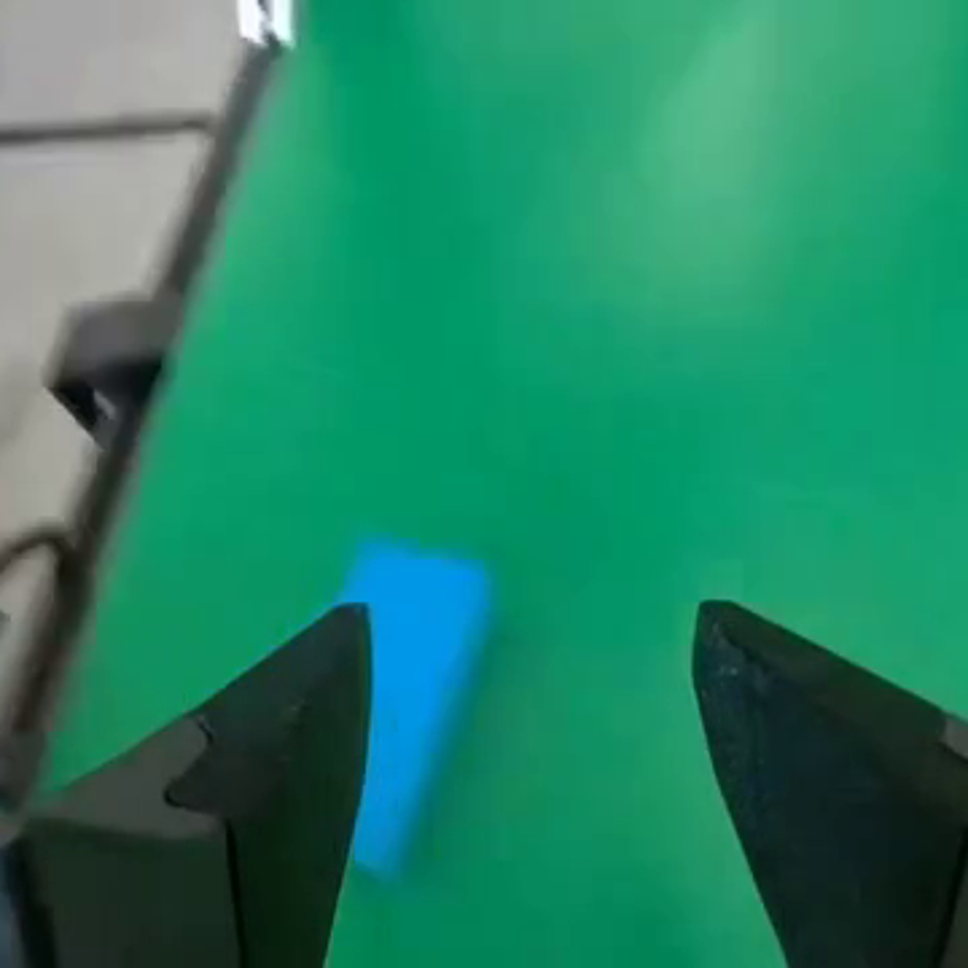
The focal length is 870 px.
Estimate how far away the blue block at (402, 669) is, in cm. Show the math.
True size: about 6.0 cm
Opposite edges: (367, 867), (423, 555)
Size in the image = sqrt((423 - 367)^2 + (867 - 555)^2) = 317 px
Distance = focal length * true size / size in the image = 870 * 6.0 / 317 = 16.5 cm
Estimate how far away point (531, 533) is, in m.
0.198
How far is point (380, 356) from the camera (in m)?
0.232
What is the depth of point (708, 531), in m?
0.191
